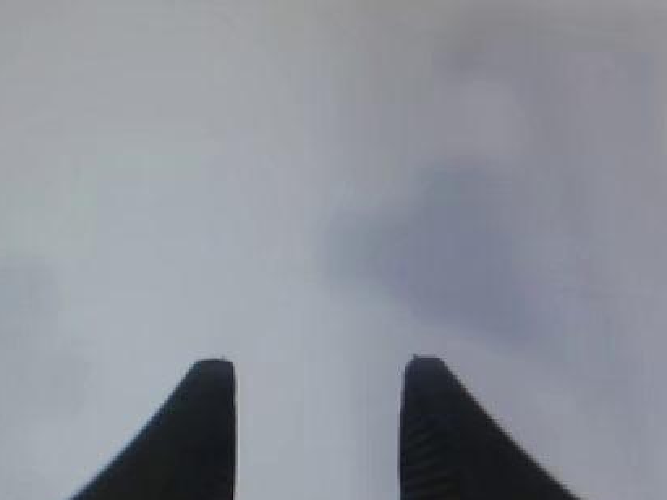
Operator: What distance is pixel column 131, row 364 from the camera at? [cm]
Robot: 31.5 cm
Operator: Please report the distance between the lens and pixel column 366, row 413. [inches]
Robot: 12.5 in
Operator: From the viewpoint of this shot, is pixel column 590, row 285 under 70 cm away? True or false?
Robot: true
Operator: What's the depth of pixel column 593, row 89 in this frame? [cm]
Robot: 35.0 cm
